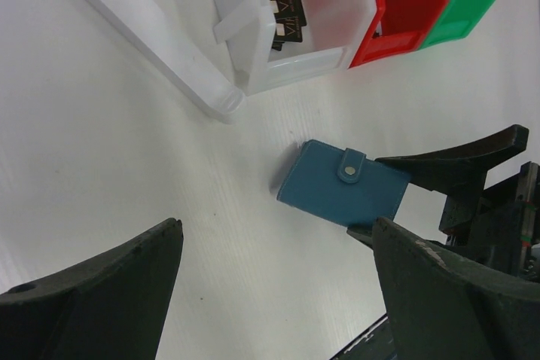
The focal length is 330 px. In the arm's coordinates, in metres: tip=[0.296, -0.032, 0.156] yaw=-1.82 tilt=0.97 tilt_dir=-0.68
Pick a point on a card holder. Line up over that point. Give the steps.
Card holder: pixel (340, 186)
Where the gripper would land: (185, 199)
Gap right in the picture ≈ 0.129 m
Gap up in the picture ≈ 0.008 m
Picture right, in the arm's axes = (cos(yaw), sin(yaw)) = (cos(-1.82), sin(-1.82)) = (-0.247, -0.969)
Picture up, in the arm's axes = (-sin(yaw), cos(yaw)) = (0.969, -0.247)
Move = gap right * picture right + gap up * picture up = 0.129 * (-0.247, -0.969) + 0.008 * (0.969, -0.247) = (-0.024, -0.127) m
Target = tip + move = (0.296, -0.032) + (-0.024, -0.127) = (0.272, -0.159) m
Distance to move = sqrt((-0.024)^2 + (-0.127)^2) = 0.129 m
Lined up before the move (within 0.02 m)? 0.129 >= 0.02, so no
